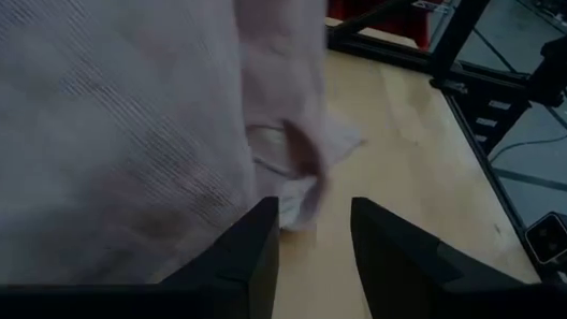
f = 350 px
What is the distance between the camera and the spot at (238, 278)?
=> 6.0 centimetres.
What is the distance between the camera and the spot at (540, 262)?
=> 36.3 centimetres.
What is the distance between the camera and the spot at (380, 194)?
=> 40.0 centimetres.
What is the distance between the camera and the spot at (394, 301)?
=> 7.6 centimetres.
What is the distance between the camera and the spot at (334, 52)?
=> 66.6 centimetres.
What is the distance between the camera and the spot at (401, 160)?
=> 45.8 centimetres.
